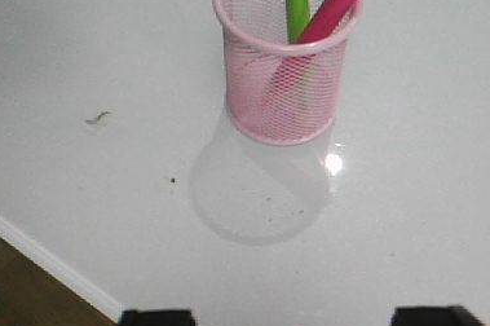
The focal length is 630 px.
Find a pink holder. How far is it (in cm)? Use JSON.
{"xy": [281, 83], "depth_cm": 38.7}
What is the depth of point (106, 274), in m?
0.39
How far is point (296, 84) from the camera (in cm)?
38.9
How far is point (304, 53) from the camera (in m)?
0.36
